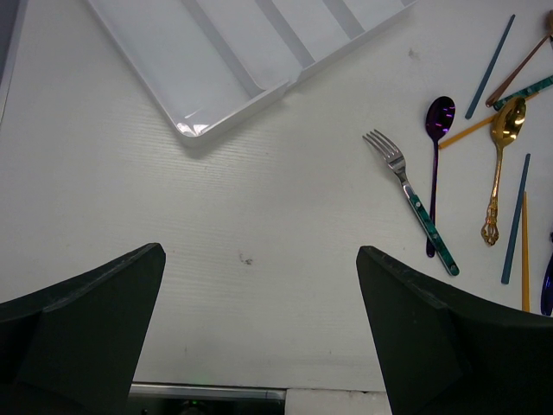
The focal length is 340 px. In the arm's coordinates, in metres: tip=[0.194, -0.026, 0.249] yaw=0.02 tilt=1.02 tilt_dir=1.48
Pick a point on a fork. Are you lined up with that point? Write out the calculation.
Fork: pixel (402, 169)
Going straight down, the gripper lands at: (231, 254)
Error right in the picture ≈ 0.205 m
Error up in the picture ≈ 0.106 m
Picture right, in the arm's axes = (cos(yaw), sin(yaw)) = (cos(0.02), sin(0.02)) = (1.000, 0.020)
Picture up, in the arm's axes = (-sin(yaw), cos(yaw)) = (-0.020, 1.000)
Move = error right × picture right + error up × picture up = 0.205 × (1.000, 0.020) + 0.106 × (-0.020, 1.000) = (0.203, 0.110) m
New position = tip + move = (0.194, -0.026) + (0.203, 0.110) = (0.397, 0.084) m
Length of the move = √(0.203² + 0.110²) = 0.231 m
Lined up (within 0.02 m)? 0.231 ≥ 0.02, so no
